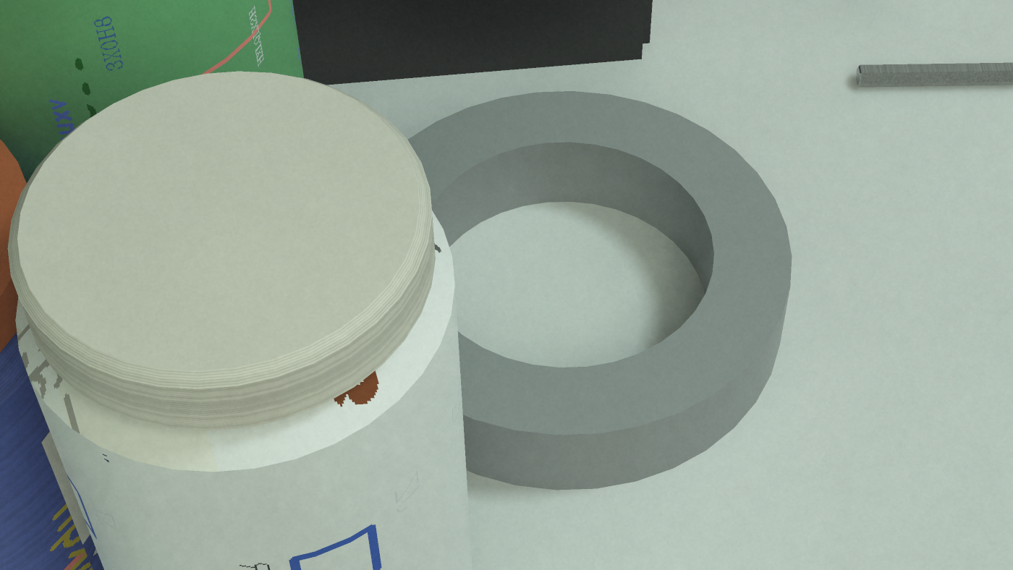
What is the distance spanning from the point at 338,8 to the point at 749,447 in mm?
174

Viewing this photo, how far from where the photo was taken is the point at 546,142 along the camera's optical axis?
461 millimetres

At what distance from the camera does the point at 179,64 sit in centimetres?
33.7

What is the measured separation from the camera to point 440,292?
28.7 centimetres

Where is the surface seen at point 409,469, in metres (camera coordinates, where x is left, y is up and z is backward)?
(0.017, -0.032, -0.293)

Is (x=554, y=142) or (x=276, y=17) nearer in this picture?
(x=276, y=17)

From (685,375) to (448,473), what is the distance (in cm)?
11.3

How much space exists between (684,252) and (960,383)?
82 millimetres

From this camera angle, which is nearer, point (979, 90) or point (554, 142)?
point (554, 142)

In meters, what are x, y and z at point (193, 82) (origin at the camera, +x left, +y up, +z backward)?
(0.054, 0.035, -0.294)

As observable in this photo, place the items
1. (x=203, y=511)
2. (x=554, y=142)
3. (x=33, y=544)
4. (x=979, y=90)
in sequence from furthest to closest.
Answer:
(x=979, y=90) > (x=554, y=142) > (x=33, y=544) > (x=203, y=511)

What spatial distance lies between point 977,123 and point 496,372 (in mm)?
177

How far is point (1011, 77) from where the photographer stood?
50.3cm

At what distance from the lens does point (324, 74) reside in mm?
508

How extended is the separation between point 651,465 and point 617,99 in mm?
110

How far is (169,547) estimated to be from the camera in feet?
0.947

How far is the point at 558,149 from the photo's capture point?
1.520 feet

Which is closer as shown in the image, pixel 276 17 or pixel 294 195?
pixel 294 195

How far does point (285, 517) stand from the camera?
0.280 m

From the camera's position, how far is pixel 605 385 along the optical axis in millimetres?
410

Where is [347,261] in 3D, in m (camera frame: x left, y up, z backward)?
(0.025, 0.004, -0.268)

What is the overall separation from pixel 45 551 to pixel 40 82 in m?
0.094

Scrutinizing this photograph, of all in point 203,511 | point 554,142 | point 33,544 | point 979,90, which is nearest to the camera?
point 203,511
